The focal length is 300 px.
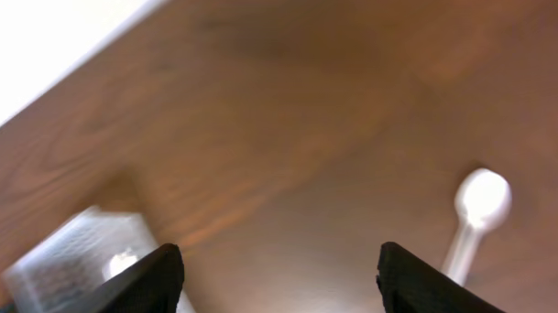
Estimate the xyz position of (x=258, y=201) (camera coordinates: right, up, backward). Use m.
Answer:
(-0.027, -0.060, -0.393)

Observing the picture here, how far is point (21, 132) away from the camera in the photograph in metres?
0.47

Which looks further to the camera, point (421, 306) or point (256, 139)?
point (256, 139)

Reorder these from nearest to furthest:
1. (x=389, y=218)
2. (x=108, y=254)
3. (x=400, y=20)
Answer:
(x=389, y=218) < (x=400, y=20) < (x=108, y=254)

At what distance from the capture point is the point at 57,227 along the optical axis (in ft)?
1.44

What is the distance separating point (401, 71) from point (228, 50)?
0.777 feet

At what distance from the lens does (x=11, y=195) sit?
46.0 centimetres

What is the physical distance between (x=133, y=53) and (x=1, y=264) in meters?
0.38

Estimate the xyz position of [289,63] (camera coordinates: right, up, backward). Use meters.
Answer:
(0.015, 0.127, -0.407)

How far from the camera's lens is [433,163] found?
0.36 metres

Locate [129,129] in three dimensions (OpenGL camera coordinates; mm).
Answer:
(-222, 40, -438)

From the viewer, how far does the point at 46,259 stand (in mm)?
360

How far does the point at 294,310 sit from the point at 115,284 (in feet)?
1.14

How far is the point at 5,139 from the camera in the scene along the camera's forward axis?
1.554 ft

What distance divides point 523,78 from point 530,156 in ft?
0.31

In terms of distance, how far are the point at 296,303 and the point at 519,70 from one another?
39.2cm

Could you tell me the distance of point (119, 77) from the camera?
17.73 inches

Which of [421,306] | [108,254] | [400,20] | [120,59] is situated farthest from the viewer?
[120,59]

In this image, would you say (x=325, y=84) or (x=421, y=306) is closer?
(x=421, y=306)

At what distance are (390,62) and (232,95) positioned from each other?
21.5 centimetres

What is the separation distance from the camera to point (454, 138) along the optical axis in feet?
1.18

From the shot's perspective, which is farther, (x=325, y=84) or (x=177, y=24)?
(x=177, y=24)

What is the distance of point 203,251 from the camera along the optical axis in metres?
0.40
